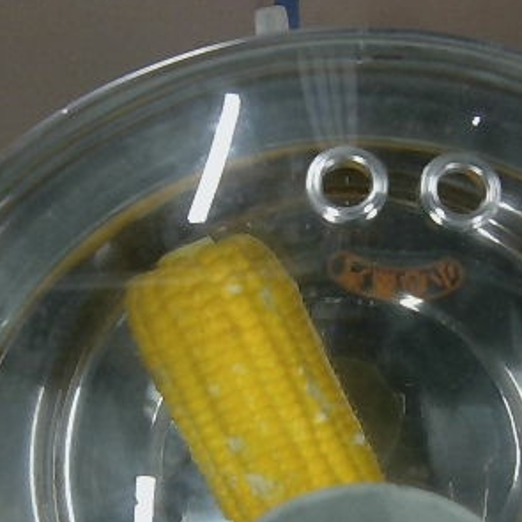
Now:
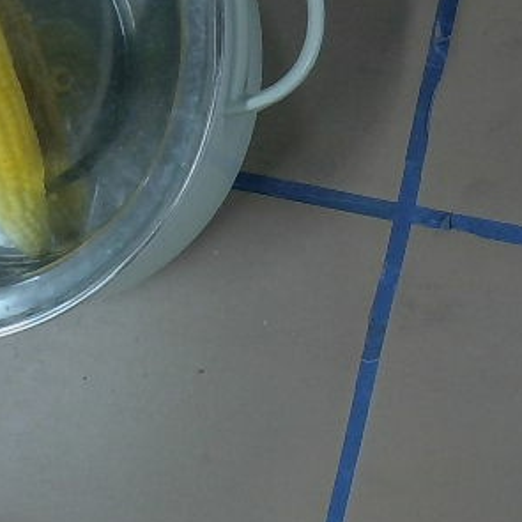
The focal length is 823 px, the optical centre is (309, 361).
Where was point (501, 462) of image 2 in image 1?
out of view
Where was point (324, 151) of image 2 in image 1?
out of view
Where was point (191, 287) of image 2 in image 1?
out of view
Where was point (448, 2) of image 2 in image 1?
out of view
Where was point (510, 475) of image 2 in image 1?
out of view
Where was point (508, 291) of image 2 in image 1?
out of view
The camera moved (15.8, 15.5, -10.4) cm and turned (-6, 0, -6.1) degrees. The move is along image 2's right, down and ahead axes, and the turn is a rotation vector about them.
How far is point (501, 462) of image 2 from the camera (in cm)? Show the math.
In image 1: out of view, so can't triangulate
Estimated depth ≈ 47.4 cm
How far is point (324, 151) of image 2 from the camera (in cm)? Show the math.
In image 1: out of view, so can't triangulate
Estimated depth ≈ 43.8 cm
